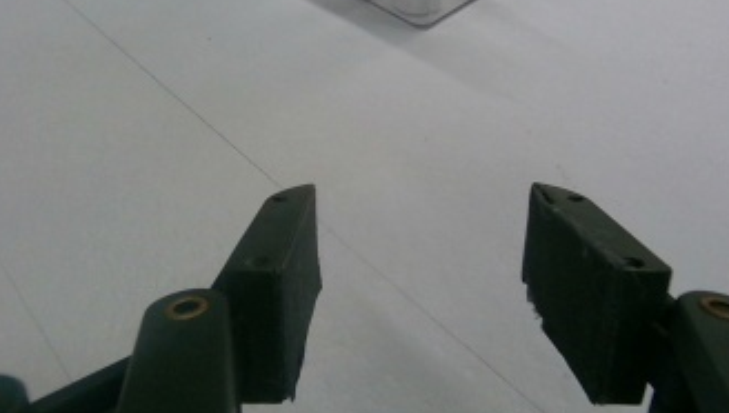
Could you estimate how far the spot at pixel (87, 194) is from the camera (centimetres)?
19.4 cm.
What's the distance to the spot at pixel (30, 183) from the camera position (centimetres)?
19.8 cm.
What depth does the camera see the spot at pixel (527, 174) at (centimetres)?
19.5 cm.
Camera distance of the spot at pixel (230, 207) (centimetres)?
18.8 cm.
